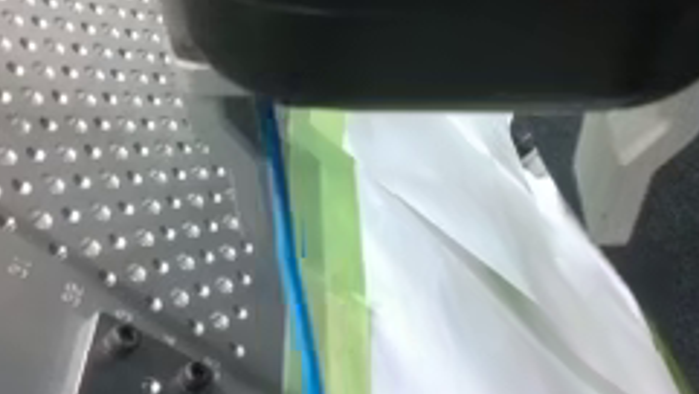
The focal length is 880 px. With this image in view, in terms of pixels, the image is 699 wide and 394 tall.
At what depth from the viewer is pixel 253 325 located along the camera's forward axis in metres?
0.367

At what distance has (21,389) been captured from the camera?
0.271 meters

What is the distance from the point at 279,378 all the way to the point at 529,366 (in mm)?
245

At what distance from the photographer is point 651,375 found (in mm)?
709

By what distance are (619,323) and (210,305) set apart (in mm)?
488

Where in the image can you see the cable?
(297, 302)

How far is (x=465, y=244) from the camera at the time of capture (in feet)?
1.934

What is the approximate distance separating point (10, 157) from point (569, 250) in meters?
0.579

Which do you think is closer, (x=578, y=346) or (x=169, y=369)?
(x=169, y=369)

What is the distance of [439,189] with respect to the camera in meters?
0.625

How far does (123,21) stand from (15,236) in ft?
0.554

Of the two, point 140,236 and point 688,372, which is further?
point 688,372

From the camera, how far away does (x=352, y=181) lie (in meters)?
0.517

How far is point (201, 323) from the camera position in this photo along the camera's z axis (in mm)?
345

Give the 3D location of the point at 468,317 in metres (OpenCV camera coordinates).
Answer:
(0.071, 0.072, 0.526)

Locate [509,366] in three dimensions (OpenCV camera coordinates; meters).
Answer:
(0.096, 0.102, 0.529)

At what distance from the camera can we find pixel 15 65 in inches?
14.22

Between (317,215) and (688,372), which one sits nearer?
(317,215)
